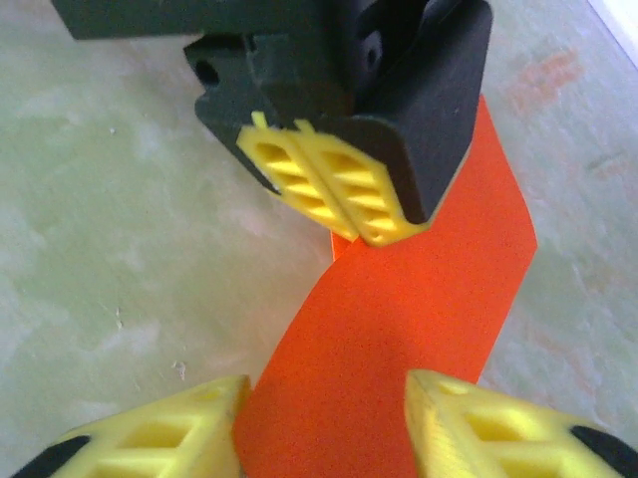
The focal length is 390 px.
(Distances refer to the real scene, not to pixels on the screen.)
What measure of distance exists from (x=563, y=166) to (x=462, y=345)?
0.197 m

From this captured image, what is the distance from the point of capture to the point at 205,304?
0.438ft

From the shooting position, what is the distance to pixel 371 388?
0.130 metres

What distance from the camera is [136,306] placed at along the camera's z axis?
123 mm

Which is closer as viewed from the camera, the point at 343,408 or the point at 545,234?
the point at 343,408

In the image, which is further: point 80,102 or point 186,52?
point 80,102

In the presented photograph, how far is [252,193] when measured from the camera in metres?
0.157

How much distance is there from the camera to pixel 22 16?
0.137m

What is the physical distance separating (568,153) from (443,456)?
1.014 ft

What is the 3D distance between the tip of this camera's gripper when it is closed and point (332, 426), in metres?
0.035

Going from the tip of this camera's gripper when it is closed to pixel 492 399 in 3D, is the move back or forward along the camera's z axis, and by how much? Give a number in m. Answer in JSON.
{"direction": "back", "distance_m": 0.019}

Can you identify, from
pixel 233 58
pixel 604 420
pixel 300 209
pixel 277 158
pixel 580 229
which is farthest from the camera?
pixel 580 229

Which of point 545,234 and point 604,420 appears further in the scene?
point 545,234

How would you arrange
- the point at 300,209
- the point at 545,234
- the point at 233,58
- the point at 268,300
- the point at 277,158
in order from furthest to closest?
the point at 545,234
the point at 268,300
the point at 300,209
the point at 277,158
the point at 233,58

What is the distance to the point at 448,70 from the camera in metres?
0.077

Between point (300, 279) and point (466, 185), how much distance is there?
9.8 centimetres

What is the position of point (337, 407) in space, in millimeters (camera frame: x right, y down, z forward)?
(5, 53, 121)

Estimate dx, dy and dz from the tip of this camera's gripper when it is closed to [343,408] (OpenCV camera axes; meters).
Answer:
(0.005, 0.017, 0.029)

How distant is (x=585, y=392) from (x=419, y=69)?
223mm

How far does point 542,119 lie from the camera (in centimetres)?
30.0

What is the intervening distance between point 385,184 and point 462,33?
3.7 centimetres

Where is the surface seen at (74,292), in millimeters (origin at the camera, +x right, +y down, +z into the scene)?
(-75, 16, 116)

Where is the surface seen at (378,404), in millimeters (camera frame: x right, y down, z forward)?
(19, 55, 130)

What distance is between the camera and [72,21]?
7.8 centimetres

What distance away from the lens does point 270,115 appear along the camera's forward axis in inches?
3.07

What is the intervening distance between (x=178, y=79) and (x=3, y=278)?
97mm

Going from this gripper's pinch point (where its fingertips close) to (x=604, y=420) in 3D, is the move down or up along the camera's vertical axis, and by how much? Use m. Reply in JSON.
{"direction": "down", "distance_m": 0.064}
